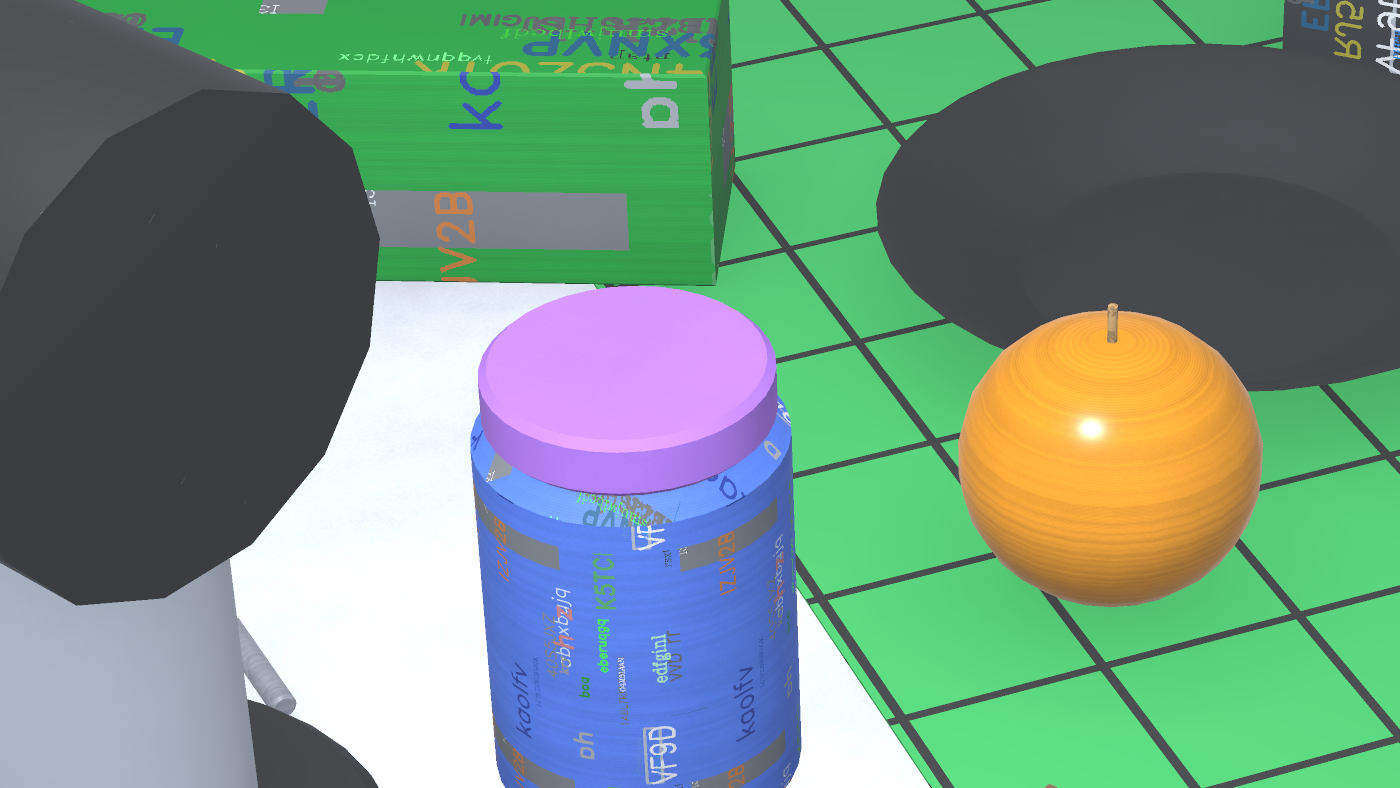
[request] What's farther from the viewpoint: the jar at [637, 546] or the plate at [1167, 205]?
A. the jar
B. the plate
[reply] B.
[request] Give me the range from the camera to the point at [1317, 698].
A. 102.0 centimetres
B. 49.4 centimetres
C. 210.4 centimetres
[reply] A.
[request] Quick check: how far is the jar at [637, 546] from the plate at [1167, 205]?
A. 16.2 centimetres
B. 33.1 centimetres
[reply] B.
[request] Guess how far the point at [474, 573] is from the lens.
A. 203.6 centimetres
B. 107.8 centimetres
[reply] B.
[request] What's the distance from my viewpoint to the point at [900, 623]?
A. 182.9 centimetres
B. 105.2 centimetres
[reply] B.
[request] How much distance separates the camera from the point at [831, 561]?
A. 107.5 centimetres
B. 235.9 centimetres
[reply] A.
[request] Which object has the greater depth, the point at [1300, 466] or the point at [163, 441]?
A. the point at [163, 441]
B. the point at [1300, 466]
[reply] B.
